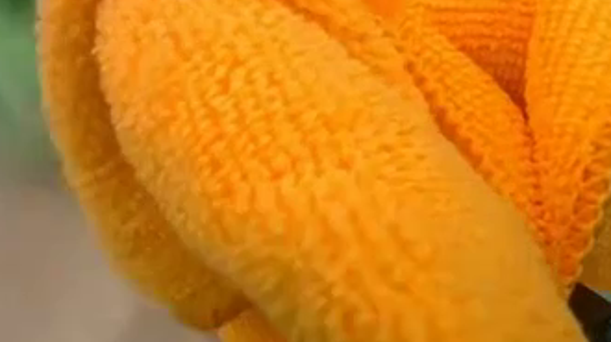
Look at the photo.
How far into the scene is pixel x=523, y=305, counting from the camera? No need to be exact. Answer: Estimated at 2 inches.
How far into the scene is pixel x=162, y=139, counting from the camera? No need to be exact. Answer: Estimated at 3 inches.
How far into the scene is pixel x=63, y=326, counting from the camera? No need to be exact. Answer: Estimated at 12 inches.
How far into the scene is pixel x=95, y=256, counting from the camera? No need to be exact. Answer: Estimated at 13 inches.
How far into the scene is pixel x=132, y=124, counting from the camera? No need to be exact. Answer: Estimated at 3 inches.
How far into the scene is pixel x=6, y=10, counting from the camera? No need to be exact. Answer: Estimated at 12 inches.
